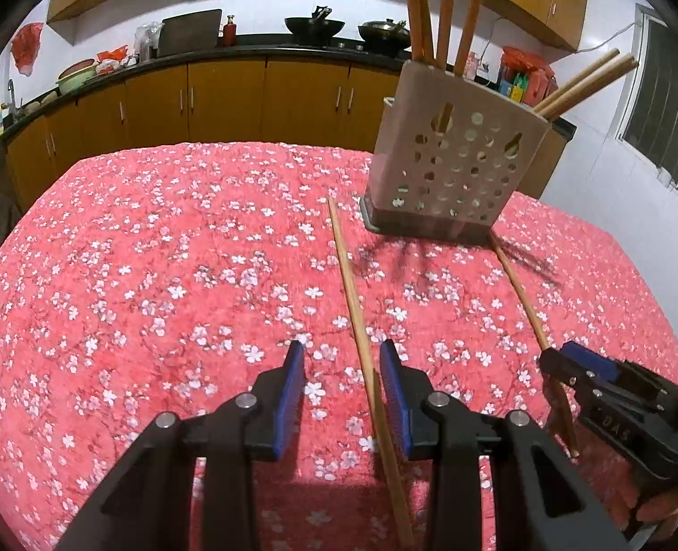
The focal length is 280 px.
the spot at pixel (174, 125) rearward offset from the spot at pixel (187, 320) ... 906 millimetres
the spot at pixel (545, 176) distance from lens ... 1466 millimetres
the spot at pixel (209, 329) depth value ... 146 millimetres
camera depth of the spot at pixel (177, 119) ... 1032 millimetres
